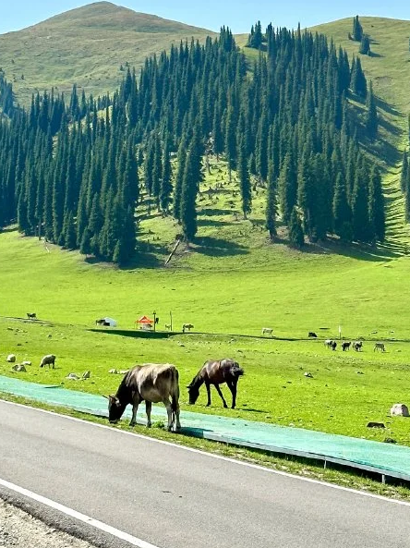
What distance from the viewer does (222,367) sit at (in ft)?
125

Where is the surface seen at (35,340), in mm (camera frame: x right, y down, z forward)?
(-15178, 5947, 70555)

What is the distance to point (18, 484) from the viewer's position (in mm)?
16850

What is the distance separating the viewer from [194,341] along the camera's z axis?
261 ft

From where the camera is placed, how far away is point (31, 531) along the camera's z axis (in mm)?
13843

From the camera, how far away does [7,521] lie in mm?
14443

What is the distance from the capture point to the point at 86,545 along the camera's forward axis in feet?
43.1

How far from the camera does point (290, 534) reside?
1403 cm

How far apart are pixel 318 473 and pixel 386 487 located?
1770mm

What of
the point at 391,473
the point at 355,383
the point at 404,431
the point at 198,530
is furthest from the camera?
the point at 355,383

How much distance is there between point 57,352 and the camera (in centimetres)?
6358

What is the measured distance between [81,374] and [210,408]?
41.7 feet

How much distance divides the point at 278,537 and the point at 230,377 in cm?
2366

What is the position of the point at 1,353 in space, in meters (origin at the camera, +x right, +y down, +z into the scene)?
(-15.90, 6.21, 61.43)

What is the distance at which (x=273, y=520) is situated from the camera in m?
14.9

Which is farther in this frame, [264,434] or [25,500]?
[264,434]

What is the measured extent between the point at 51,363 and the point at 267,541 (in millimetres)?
39497

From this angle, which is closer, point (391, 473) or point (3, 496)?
point (3, 496)

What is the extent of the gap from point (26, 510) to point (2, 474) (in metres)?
2.98

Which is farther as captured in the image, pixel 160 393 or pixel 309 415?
pixel 309 415

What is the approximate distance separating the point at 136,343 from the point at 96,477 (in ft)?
181

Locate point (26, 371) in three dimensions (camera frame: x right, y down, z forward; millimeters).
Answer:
(-10697, 5769, 47328)

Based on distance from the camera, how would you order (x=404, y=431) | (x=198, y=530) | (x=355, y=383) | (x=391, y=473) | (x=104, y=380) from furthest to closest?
(x=355, y=383) → (x=104, y=380) → (x=404, y=431) → (x=391, y=473) → (x=198, y=530)
